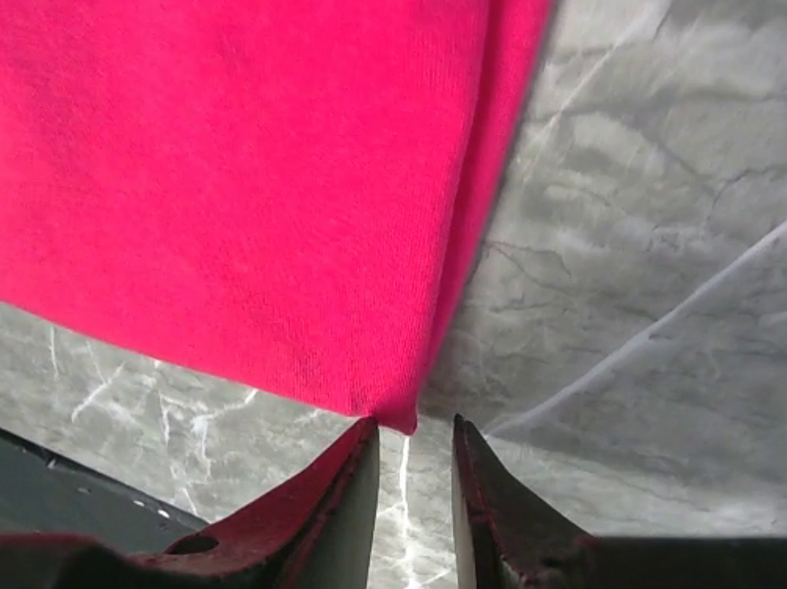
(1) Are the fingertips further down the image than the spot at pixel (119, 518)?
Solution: No.
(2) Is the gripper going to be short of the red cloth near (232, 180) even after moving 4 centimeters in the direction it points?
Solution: No.
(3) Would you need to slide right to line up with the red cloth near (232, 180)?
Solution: No.
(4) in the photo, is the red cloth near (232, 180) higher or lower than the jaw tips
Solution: Higher.
